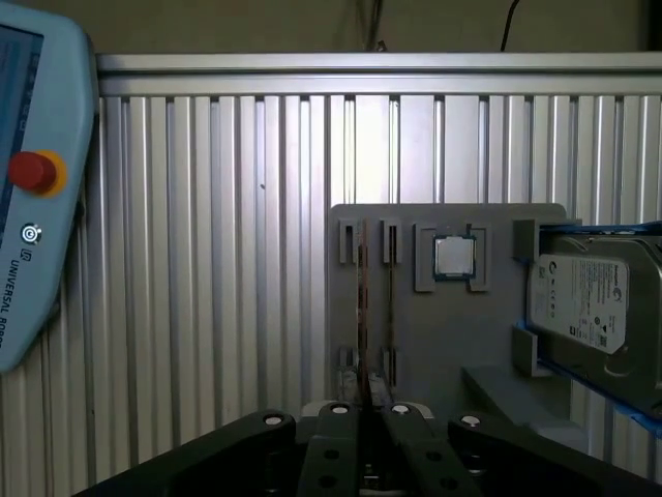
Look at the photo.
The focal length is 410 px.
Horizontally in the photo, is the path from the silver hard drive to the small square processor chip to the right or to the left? left
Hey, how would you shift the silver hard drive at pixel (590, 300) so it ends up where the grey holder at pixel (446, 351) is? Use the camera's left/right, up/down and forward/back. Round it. 7 cm left, 5 cm down, 9 cm forward
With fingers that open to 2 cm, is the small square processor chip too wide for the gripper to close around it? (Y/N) Y
